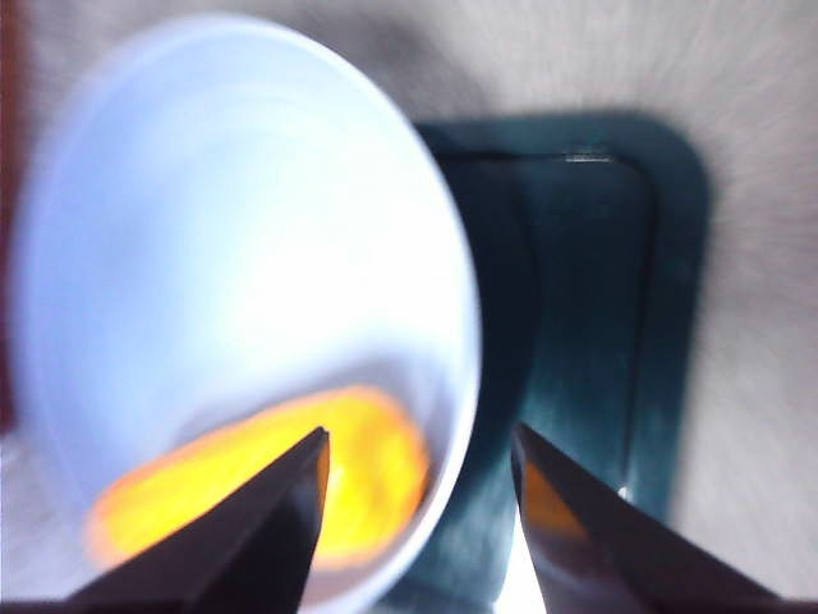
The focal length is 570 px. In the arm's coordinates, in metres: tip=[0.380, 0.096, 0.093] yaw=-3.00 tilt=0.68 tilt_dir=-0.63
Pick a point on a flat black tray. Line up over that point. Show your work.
Flat black tray: at (588, 255)
Spot straight below the gripper: (518, 417)
Offset right in the picture: about 0.022 m
Offset up in the picture: about 0.048 m
Picture right, in the arm's axes = (cos(yaw), sin(yaw)) = (cos(-3.00), sin(-3.00)) = (-0.990, -0.141)
Picture up, in the arm's axes = (-sin(yaw), cos(yaw)) = (0.141, -0.990)
Move = offset right * picture right + offset up * picture up = 0.022 * (-0.990, -0.141) + 0.048 * (0.141, -0.990) = (-0.015, -0.051) m
Target = tip + move = (0.380, 0.096) + (-0.015, -0.051) = (0.365, 0.045) m
Length of the move = sqrt((-0.015)^2 + (-0.051)^2) = 0.053 m
Lined up already (within 0.02 m)? 0.053 >= 0.02, so no
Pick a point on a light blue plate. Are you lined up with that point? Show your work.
Light blue plate: at (229, 229)
Spot straight below the gripper: (518, 417)
Offset right in the picture: about -0.112 m
Offset up in the picture: about 0.066 m
Picture right, in the arm's axes = (cos(yaw), sin(yaw)) = (cos(-3.00), sin(-3.00)) = (-0.990, -0.141)
Picture up, in the arm's axes = (-sin(yaw), cos(yaw)) = (0.141, -0.990)
Move = offset right * picture right + offset up * picture up = -0.112 * (-0.990, -0.141) + 0.066 * (0.141, -0.990) = (0.120, -0.050) m
Target = tip + move = (0.380, 0.096) + (0.120, -0.050) = (0.500, 0.046) m
Length of the move = sqrt(0.120^2 + (-0.050)^2) = 0.130 m
Lined up (within 0.02 m)? 0.130 >= 0.02, so no
